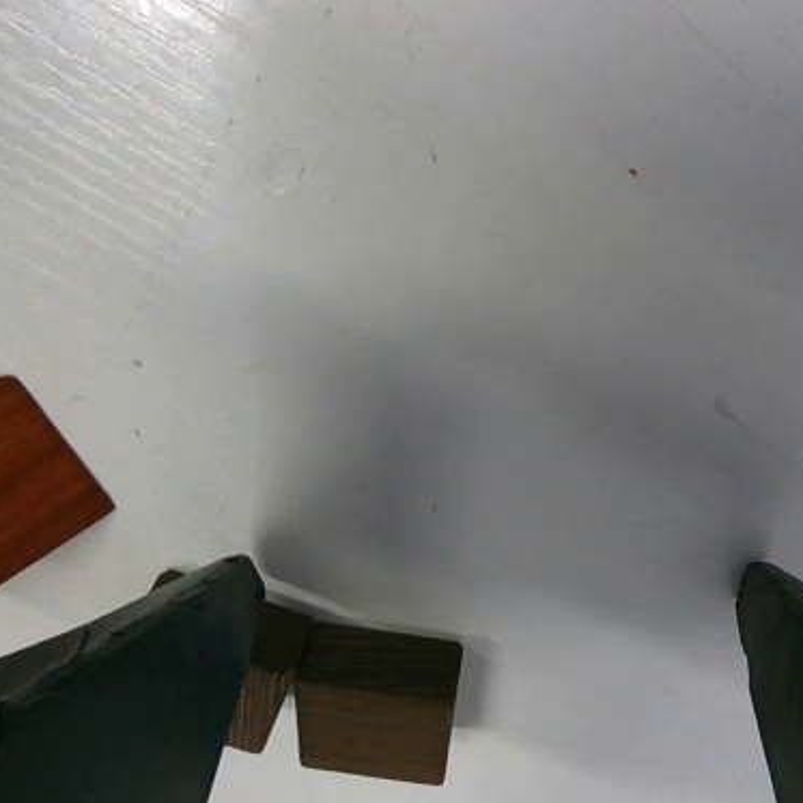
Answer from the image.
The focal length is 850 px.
open gripper how much for the dark brown block at (375, 692)? 2.9 cm
distance from camera to the dark brown block at (375, 692)? 15.7 cm
